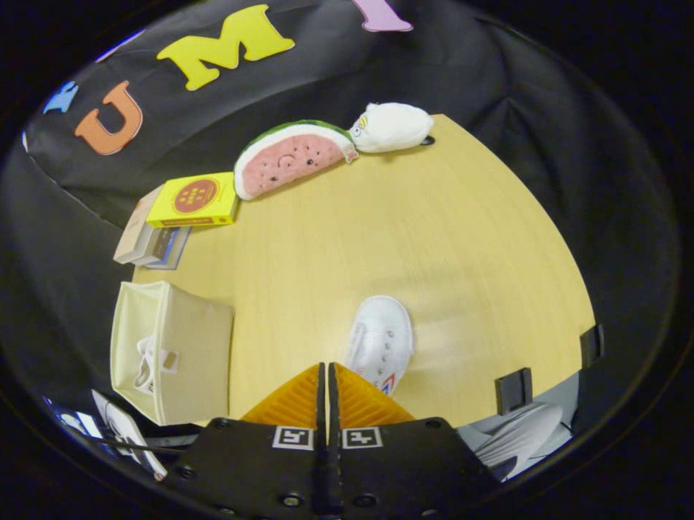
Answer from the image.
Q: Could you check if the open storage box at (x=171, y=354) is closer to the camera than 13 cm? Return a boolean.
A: false
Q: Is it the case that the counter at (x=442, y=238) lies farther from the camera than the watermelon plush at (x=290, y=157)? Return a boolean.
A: false
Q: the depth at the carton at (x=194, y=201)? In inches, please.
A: 19.8 in
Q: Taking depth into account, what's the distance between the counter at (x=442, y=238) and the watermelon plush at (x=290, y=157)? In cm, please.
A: 36.8 cm
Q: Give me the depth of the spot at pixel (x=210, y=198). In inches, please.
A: 20.2 in
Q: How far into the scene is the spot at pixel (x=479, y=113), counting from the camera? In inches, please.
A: 25.2 in
